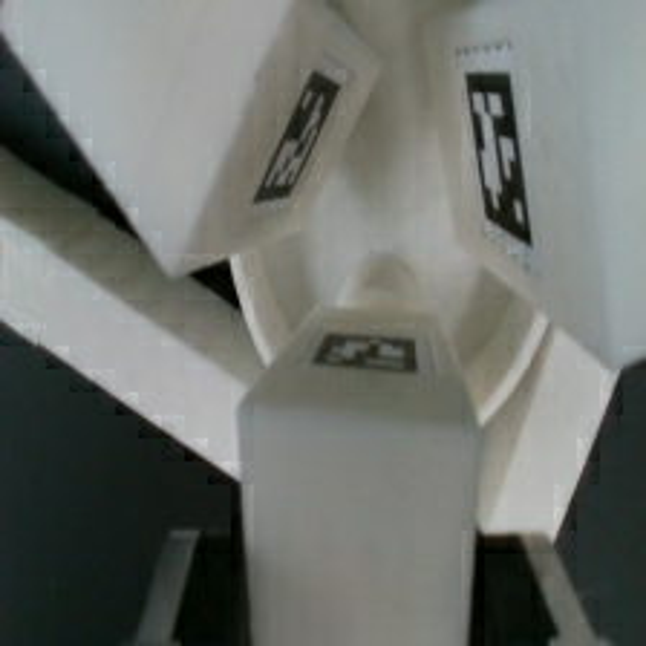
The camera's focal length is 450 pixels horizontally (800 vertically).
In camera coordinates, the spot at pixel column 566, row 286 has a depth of 8 cm.
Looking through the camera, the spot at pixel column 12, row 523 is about 21 cm away.
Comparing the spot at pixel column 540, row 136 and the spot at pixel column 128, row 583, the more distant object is the spot at pixel column 128, row 583.
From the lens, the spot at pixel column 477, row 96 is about 10 cm away.
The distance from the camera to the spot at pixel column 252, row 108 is 8 cm.
